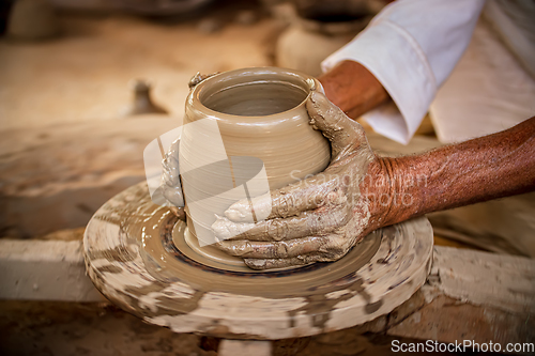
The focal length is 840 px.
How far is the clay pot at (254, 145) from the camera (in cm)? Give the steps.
Endpoints: (210, 77), (210, 244)
True span ≈ 14.2 cm
Span in the image = 244 - 77 = 167 px
Distance from the camera = focal length · true span / span in the image = 840 · 14.2 / 167 = 71.4 cm
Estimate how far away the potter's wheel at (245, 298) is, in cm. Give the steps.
Endpoints: (83, 235), (425, 281)
True span ≈ 29.2 cm
Span in the image = √((425 - 83)² + (281 - 235)²) = 345 px
Distance from the camera = focal length · true span / span in the image = 840 · 29.2 / 345 = 71.1 cm
